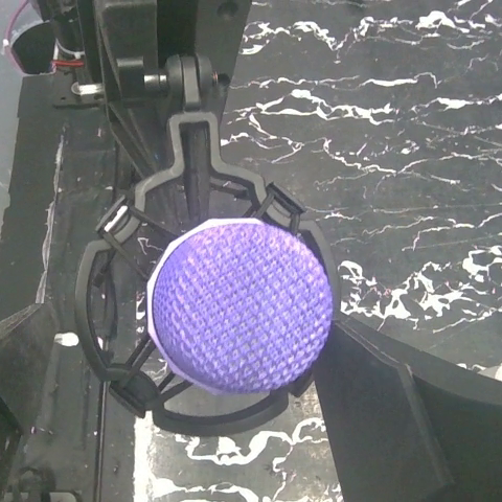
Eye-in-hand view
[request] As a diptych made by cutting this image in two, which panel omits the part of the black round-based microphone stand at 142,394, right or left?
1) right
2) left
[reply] 1
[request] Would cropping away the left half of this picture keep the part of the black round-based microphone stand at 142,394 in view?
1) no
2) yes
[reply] 1
